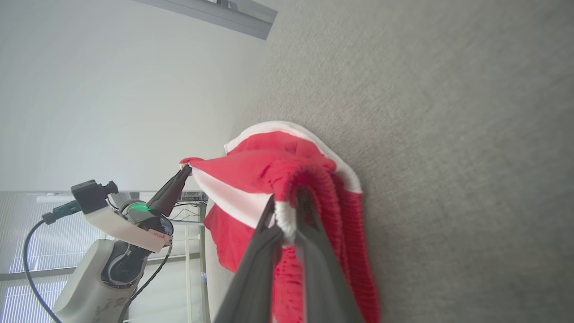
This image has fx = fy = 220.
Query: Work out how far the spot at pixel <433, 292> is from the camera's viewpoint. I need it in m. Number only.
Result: 0.089
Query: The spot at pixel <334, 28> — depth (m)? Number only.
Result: 0.159
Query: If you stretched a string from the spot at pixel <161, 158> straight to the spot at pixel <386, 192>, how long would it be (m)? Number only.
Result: 0.967
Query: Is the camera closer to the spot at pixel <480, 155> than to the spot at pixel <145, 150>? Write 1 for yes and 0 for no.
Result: 1
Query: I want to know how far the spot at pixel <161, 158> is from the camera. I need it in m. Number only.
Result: 0.895
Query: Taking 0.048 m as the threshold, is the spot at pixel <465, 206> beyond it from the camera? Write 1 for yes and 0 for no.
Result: 1
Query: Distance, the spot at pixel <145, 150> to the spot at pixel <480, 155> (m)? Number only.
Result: 0.979
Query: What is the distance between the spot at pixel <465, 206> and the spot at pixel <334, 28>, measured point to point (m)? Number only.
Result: 0.147
